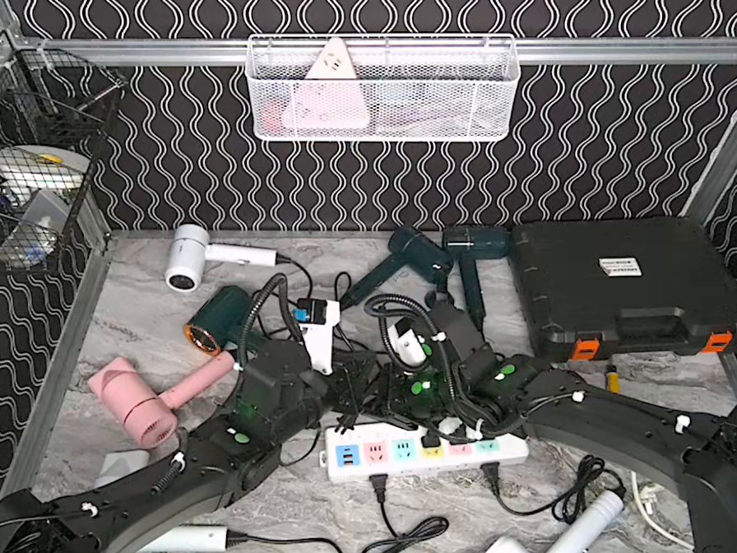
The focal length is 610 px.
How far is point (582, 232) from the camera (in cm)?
113.1
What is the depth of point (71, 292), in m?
1.178
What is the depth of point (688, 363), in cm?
103.9
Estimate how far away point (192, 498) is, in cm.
56.1
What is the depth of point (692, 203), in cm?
119.4
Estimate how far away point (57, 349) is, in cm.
112.0
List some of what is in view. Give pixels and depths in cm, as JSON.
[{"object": "black cable front right dryer", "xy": [567, 505], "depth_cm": 87.7}, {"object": "black cable front left dryer", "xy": [432, 527], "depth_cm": 84.9}, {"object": "black wire mesh basket", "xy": [12, 183], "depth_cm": 83.1}, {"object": "small white hair dryer", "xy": [192, 246], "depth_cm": 114.3}, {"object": "pink triangle card", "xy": [331, 91], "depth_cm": 93.8}, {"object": "black plastic tool case", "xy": [629, 286], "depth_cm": 107.3}]
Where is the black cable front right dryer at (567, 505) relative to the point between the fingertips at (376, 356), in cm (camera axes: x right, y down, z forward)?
27.4, 21.7, 4.6
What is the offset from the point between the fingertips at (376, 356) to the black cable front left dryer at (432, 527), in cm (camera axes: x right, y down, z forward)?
7.8, 23.8, 1.8
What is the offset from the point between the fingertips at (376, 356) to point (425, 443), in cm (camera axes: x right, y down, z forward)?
7.6, 13.8, 8.6
